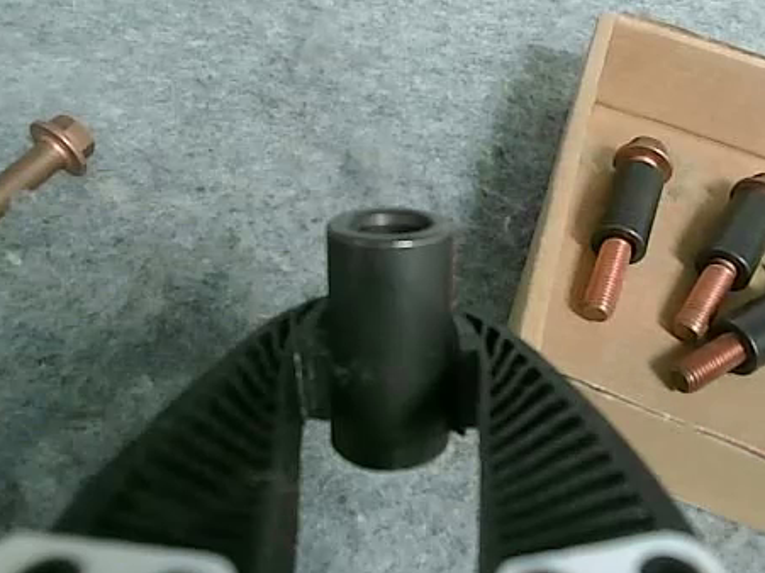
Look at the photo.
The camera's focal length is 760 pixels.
The length of the black sleeve is what? No need to be exact. Reply in plain English. -> The estimate for the length of the black sleeve is 4 cm.
More than 3.6 cm wide: is that true of the black sleeve? -> No
Checking: how far is the black sleeve from my camera right now? No need to be exact. Reply in plain English. -> The camera sees the black sleeve at a depth of 11 cm.
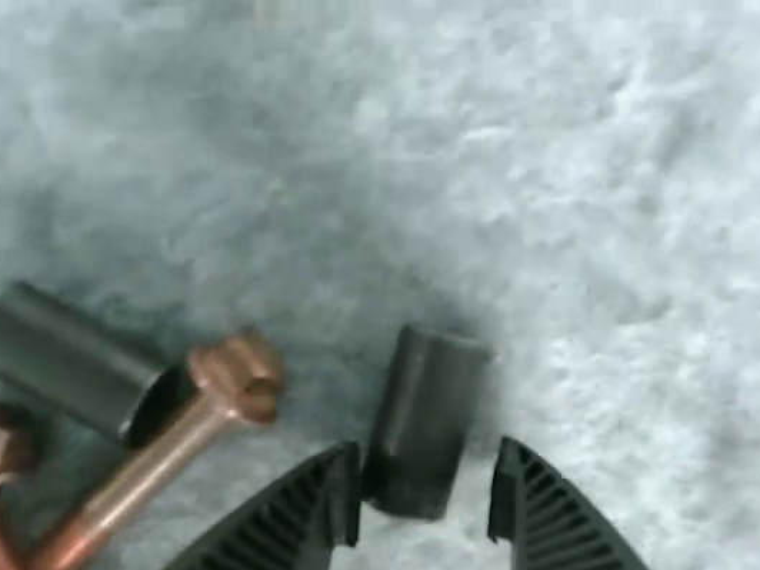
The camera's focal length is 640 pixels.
Checking: how far is the black sleeve from my camera right now? No need to be exact. Reply in plain English. -> The camera sees the black sleeve at a depth of 12 cm.
